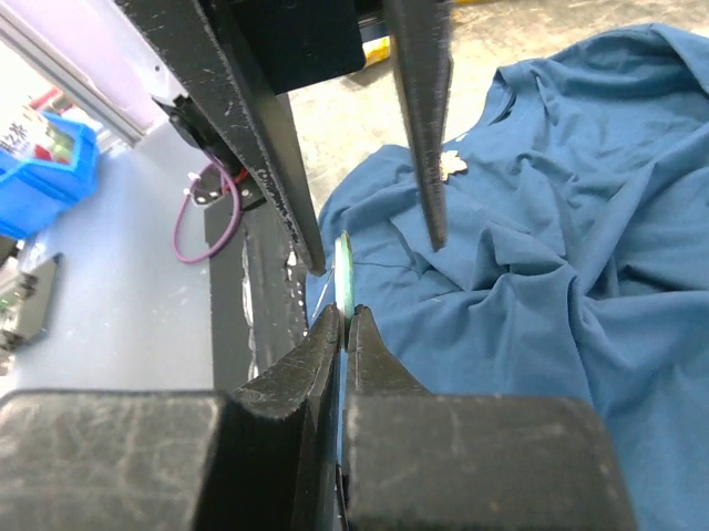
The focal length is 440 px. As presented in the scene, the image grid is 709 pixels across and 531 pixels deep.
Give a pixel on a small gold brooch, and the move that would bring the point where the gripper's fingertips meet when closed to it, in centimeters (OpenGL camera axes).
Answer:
(452,166), offset (9.5, 11.6, -29.0)

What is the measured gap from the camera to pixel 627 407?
282 mm

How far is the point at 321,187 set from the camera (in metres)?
0.533

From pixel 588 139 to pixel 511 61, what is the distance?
0.165m

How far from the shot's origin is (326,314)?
13.2cm

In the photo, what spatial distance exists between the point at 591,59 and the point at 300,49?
365 mm

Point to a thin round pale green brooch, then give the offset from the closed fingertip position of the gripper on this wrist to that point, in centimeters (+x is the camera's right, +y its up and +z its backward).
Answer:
(345,271), offset (0.0, 1.6, 1.0)

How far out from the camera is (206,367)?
46.6 cm

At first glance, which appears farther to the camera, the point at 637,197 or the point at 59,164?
the point at 59,164

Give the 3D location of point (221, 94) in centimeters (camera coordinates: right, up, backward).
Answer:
(-3.9, 4.6, -11.9)

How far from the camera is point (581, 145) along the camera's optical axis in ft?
1.273

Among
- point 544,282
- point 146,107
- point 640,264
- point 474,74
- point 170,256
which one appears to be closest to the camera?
point 544,282

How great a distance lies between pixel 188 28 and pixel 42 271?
0.808 meters

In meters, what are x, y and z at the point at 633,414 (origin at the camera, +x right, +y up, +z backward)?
(0.175, -0.098, -0.279)

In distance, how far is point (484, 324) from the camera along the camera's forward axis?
11.83 inches

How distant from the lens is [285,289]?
1.553 feet

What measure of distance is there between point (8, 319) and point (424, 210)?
0.829m

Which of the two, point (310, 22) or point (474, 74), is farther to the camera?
point (474, 74)

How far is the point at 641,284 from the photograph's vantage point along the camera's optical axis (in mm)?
312
